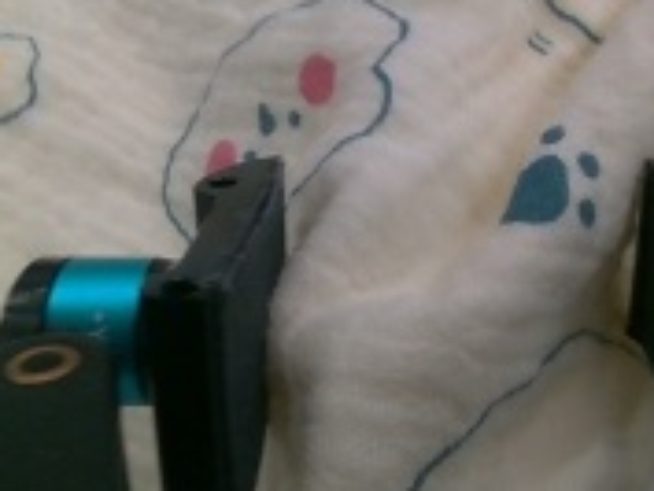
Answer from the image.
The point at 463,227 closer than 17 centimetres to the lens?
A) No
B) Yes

B)

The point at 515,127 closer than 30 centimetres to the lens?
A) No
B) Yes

B)

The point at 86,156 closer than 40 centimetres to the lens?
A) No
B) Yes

B)

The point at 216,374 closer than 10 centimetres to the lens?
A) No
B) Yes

B)

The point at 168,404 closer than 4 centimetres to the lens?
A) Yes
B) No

B)

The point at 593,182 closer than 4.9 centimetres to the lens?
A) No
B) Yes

A)

